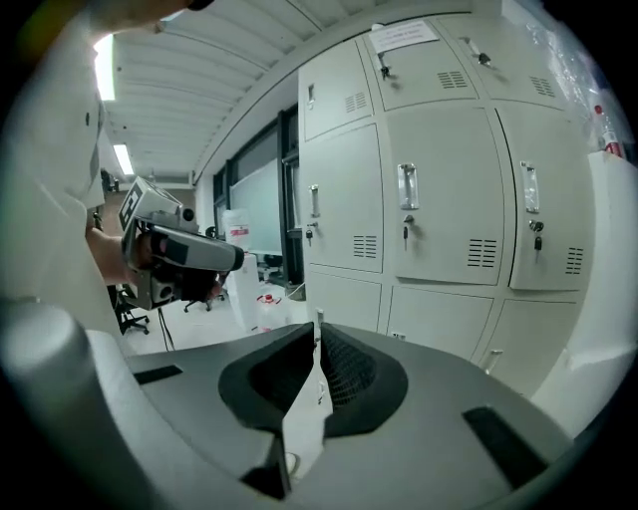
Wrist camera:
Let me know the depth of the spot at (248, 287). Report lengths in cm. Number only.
153.0
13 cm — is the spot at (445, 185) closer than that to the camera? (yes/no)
no
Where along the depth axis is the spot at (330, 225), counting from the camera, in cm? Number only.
47.6
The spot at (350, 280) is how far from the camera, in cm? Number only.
46.0
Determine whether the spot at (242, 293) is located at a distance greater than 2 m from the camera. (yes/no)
no
